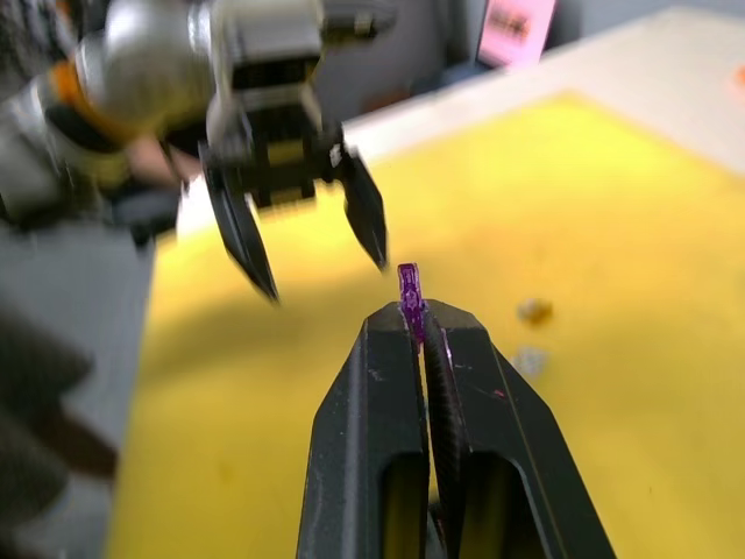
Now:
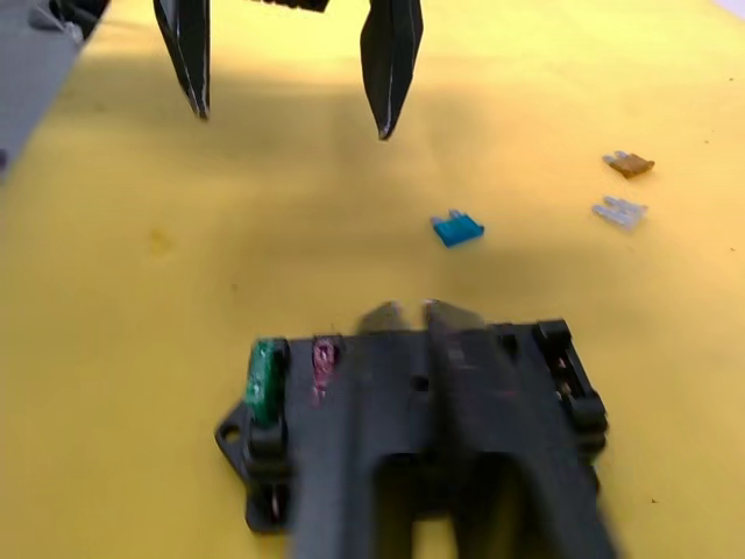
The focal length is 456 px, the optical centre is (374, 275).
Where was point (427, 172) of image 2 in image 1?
hidden
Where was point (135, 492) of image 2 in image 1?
out of view
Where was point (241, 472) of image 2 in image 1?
out of view
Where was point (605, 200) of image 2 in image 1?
[519, 353]
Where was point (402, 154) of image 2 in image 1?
hidden
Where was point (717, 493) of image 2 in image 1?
out of view
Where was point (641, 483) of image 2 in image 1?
out of view
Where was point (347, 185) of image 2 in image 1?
hidden
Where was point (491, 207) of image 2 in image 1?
hidden
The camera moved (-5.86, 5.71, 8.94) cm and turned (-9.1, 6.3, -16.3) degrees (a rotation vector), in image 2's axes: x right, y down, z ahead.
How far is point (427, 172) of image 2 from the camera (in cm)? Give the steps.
Match in image 1: hidden, so can't triangulate
Depth ≈ 21.8 cm
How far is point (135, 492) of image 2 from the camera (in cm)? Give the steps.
Match in image 1: out of view, so can't triangulate
Depth ≈ 12.0 cm
